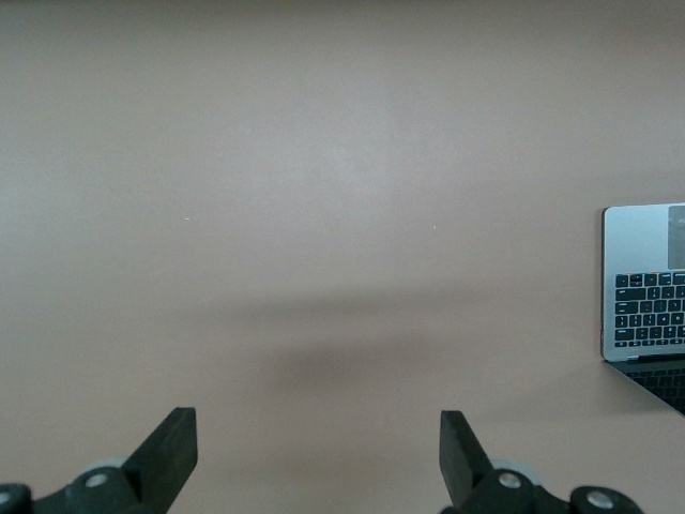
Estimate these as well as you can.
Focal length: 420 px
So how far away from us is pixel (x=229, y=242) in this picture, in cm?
Pixel (x=229, y=242) sits about 55.1 centimetres away.
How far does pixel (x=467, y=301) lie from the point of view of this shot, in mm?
560 millimetres.
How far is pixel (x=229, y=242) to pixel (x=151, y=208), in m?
Best guess: 0.112 metres.
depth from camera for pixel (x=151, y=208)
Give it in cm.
Estimated at 54.7 centimetres.
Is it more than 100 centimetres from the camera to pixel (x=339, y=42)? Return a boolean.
false
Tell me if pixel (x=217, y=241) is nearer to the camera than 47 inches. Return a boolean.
true
